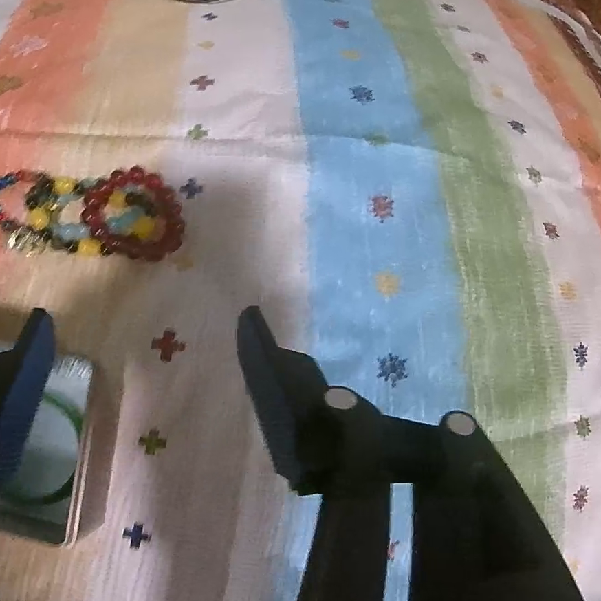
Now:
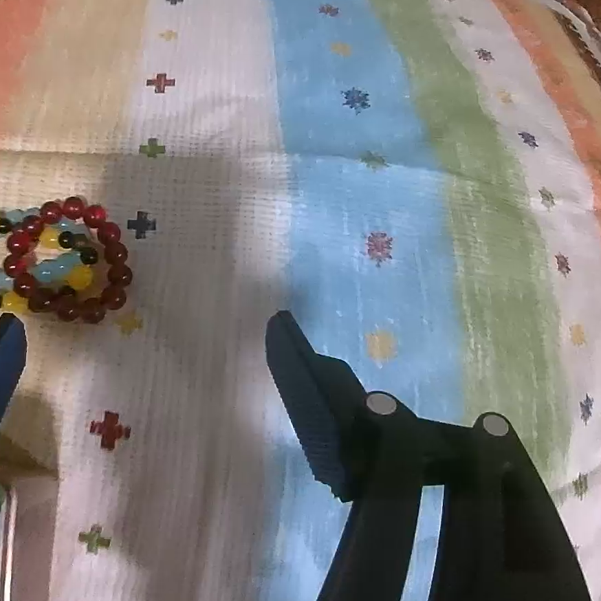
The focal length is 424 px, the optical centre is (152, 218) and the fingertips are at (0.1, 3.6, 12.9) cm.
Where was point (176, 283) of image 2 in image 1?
[219, 231]
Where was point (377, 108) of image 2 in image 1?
[380, 101]
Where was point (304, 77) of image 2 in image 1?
[319, 77]
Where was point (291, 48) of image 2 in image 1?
[308, 54]
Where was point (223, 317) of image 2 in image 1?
[258, 258]
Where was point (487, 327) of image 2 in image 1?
[479, 275]
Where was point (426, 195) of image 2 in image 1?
[421, 168]
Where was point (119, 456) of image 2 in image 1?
[175, 367]
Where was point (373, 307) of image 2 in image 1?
[379, 253]
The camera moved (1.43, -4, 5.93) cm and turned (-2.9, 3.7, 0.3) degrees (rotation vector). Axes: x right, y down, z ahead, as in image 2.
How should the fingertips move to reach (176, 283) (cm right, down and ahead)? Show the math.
Same point in image 1: (219, 231)
Lens distortion: small
With the camera's turn undone = (219, 231) rotated by (2.9, -3.7, -0.3) degrees = (191, 209)
Shift in y = 209 - 283 = -74 px
Pixels from centre = 209 - 218 = -9 px
Depth = (focal length · move down - pixels from centre · move ahead) / shift = (424 · (-4) - (-9) · 5.93) / (-74) = (-1696 - (-53.37)) / (-74) = -1642.63 / (-74) = 22.2 cm
Right of the camera = (x - centre x) · depth / focal length = (176 - 152) · 22.2 / 424 = 1.3 cm
Down from the camera = (y - centre y) · depth / focal length = (283 - 218) · 22.2 / 424 = 3.4 cm
Offset = (right, down, depth) - fingertips = (1.3, 3.4, 22.2) - (0.1, 3.6, 12.9) = (1.2, -0.2, 9.3) cm
Between the fingers? no
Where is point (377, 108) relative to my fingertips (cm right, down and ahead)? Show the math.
Same point in image 1: (380, 101)
Lens distortion: too large to triangulate
Depth ≈ 27.2 cm
Right of the camera ≈ 16.5 cm
Down from the camera ≈ -8.1 cm
Offset = (right, down, depth) - fingertips = (16.5, -8.1, 27.2) - (0.1, 3.6, 12.9) = (16.4, -11.7, 14.3) cm
Between the fingers? no
